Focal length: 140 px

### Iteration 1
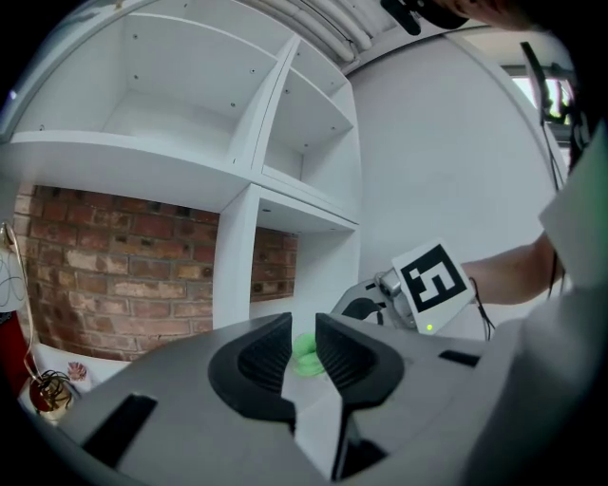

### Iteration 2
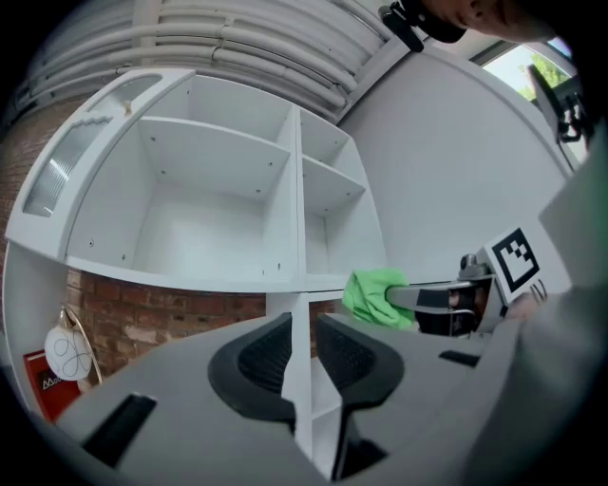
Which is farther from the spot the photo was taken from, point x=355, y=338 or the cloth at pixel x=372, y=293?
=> the cloth at pixel x=372, y=293
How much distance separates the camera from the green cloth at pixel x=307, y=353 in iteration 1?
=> 172 millimetres
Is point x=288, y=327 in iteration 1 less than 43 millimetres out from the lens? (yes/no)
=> no
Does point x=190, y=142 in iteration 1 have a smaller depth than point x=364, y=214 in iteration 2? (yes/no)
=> yes
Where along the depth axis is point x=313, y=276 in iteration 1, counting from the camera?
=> 438 millimetres
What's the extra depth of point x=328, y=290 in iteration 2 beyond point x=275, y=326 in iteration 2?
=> 182 millimetres
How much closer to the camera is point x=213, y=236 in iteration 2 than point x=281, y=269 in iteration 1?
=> 157 millimetres
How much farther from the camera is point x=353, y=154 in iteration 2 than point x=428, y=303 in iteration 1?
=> 426 millimetres
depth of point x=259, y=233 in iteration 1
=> 496 millimetres
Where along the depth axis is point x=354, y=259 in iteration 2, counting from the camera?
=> 479 millimetres
